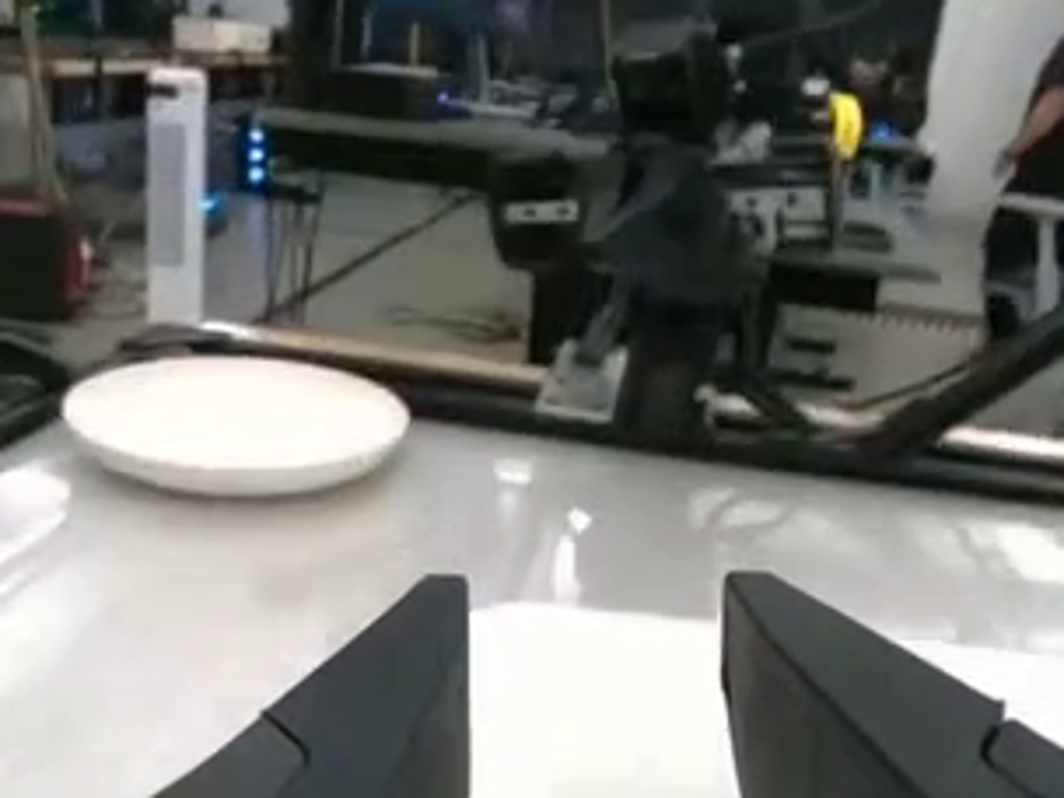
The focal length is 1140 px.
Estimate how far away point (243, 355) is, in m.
0.856
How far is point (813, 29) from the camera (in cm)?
59.6
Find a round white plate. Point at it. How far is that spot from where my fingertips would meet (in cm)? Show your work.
Where the fingertips would meet: pixel (608, 640), depth ~ 11.0 cm
Round white plate: pixel (201, 425), depth ~ 66.8 cm
Ahead = object depth - fingertip depth = 66.8 - 11.0 = 55.8 cm
Right of the fingertips ~ -18.8 cm
Down from the fingertips ~ -2.9 cm
Straight-line distance = sqrt(ahead**2 + right**2 + down**2) = sqrt(55.8**2 + (-18.8)**2 + (-2.9)**2) = 59.0 cm
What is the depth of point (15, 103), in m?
4.507
